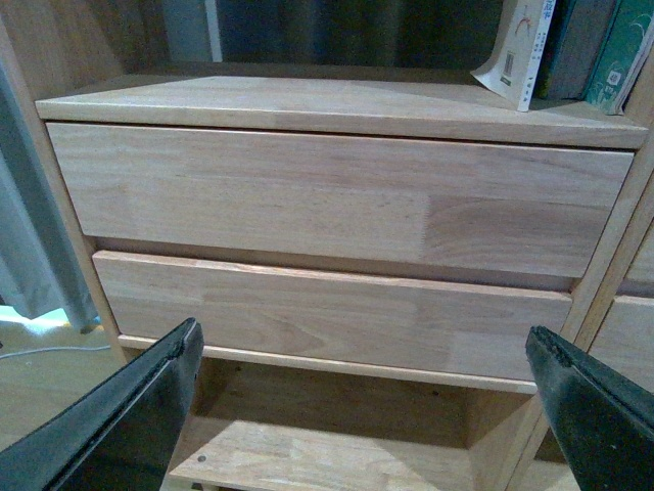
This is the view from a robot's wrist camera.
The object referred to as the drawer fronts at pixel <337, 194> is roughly 21.6 inches long.
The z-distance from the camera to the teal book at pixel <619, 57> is 14.3 inches.
